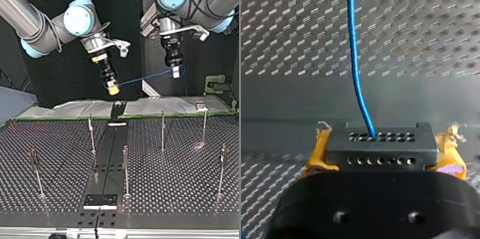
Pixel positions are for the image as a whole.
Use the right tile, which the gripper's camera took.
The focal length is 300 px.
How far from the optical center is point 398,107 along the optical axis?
41.1 centimetres

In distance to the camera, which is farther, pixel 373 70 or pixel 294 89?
pixel 294 89

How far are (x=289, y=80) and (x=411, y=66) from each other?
0.574 feet

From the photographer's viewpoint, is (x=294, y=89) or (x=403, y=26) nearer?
(x=403, y=26)

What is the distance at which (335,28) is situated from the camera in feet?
1.338

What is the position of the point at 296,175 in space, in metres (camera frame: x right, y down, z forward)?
(-0.097, 0.086, 0.460)

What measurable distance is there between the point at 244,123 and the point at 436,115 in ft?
0.932

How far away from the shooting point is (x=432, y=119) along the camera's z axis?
405 millimetres

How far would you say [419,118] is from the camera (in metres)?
0.408

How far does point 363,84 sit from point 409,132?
30.1cm

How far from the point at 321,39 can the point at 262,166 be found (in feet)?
0.699

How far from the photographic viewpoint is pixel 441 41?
38.4 cm

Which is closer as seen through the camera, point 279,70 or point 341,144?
point 341,144

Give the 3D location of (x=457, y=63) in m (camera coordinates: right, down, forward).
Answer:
(0.127, -0.074, 0.385)

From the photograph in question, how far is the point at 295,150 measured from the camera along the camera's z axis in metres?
0.453

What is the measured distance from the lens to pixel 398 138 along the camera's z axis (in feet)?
0.383

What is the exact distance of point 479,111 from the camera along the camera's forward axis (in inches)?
15.38

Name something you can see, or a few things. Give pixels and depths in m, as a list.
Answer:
- connector (379, 144): 0.113 m
